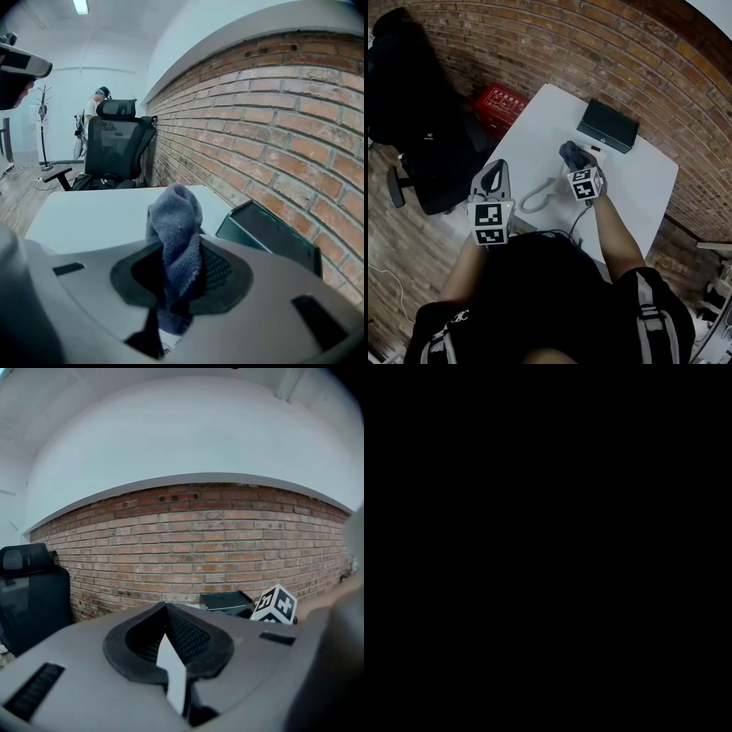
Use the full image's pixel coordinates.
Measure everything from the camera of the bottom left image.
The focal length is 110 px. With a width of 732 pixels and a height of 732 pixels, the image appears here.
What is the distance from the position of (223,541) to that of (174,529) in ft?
0.919

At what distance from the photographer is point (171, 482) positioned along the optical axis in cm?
51.3

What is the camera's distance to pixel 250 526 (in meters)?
0.575

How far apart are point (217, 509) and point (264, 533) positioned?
314 mm

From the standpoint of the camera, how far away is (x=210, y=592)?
1.984 ft

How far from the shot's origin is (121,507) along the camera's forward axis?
60.7 centimetres

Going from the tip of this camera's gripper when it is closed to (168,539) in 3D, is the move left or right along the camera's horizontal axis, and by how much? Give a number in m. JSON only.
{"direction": "left", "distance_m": 0.069}

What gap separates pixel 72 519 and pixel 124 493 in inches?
23.73

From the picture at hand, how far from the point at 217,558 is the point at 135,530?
1.658 ft

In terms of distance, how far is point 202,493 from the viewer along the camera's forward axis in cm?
57.8

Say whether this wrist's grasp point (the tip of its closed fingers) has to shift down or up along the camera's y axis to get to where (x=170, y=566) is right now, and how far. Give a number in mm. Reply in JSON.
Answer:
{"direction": "down", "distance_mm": 43}

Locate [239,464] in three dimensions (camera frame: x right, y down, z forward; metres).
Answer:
(0.291, -0.407, 0.422)

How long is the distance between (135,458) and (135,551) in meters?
0.536

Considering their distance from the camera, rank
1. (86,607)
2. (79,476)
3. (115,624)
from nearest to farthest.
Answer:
(115,624)
(79,476)
(86,607)

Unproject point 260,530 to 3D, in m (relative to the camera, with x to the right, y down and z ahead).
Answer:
(0.460, -0.113, 0.573)

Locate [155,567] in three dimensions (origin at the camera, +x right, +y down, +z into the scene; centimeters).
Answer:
(-15.6, 10.4, 61.5)

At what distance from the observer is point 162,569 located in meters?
0.613

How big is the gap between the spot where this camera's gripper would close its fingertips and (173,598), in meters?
0.564

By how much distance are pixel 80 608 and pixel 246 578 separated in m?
1.397

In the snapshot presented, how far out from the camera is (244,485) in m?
0.561

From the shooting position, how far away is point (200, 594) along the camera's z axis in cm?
60.9

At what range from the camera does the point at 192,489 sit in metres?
0.580

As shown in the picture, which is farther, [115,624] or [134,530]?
[134,530]

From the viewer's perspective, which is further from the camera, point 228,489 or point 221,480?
point 228,489

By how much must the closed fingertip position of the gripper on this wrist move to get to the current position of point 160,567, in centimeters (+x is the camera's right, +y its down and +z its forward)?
(-11.6, 4.9, 50.4)

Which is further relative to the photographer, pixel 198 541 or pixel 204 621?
pixel 198 541

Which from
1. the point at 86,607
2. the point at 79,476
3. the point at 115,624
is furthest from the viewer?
the point at 86,607
